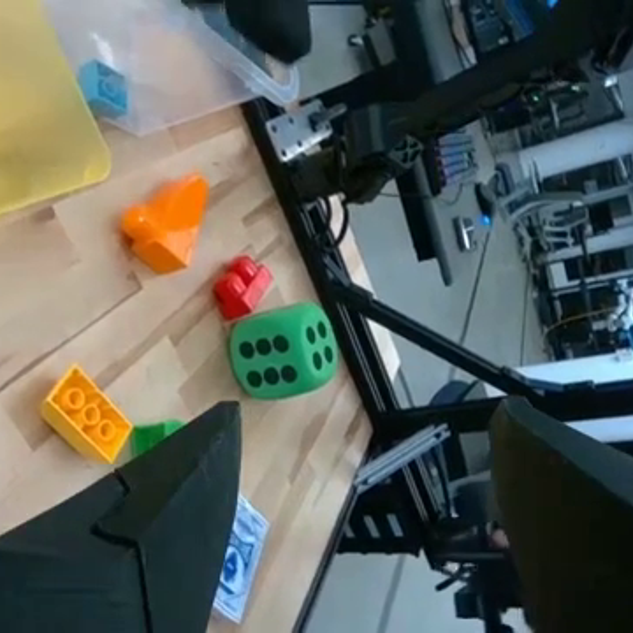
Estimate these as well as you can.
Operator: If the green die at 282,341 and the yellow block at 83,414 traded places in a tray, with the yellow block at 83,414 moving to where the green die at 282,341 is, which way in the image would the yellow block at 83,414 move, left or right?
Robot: right
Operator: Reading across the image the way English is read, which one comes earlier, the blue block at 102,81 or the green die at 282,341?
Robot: the blue block
